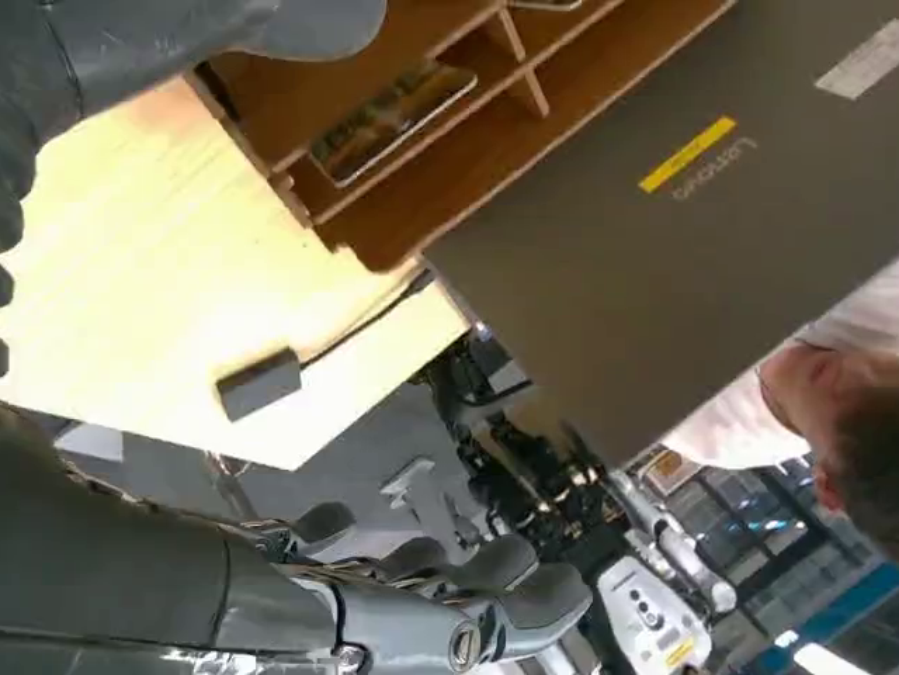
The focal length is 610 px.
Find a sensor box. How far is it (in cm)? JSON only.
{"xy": [259, 381], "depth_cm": 49.6}
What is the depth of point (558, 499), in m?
2.05
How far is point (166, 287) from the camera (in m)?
0.39
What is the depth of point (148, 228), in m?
0.35
